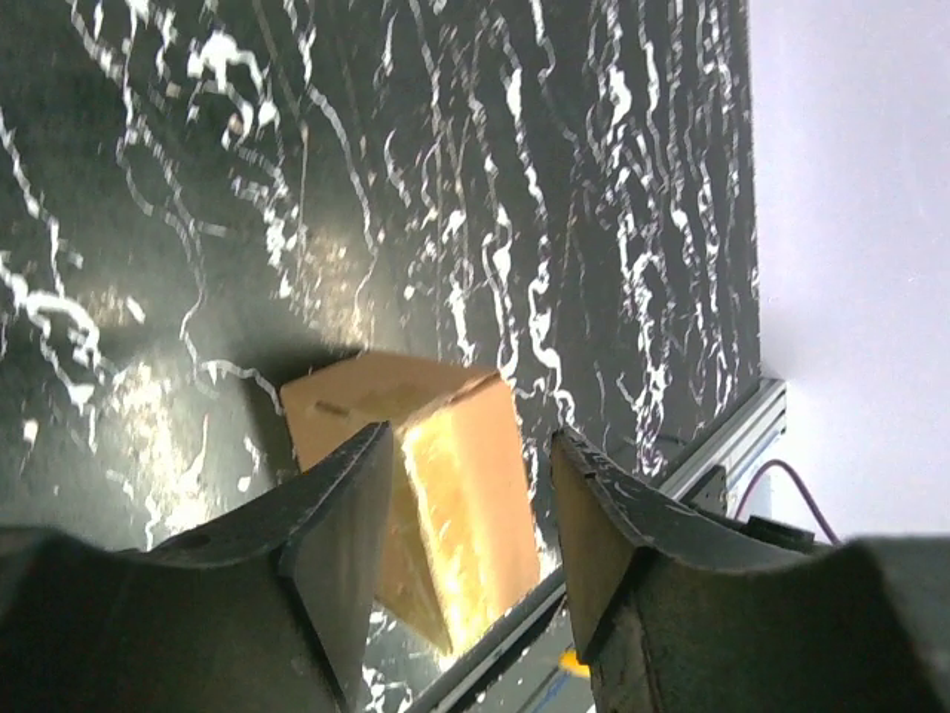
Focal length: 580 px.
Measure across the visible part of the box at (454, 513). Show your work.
Actual span ≈ 14.2 cm
Edge pixels: (362, 355), (509, 606)
Span in pixels = sqrt((509 - 362)^2 + (606 - 355)^2) = 291 px
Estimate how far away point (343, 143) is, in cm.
29.8
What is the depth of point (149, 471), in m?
0.25
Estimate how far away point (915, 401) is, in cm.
70.1
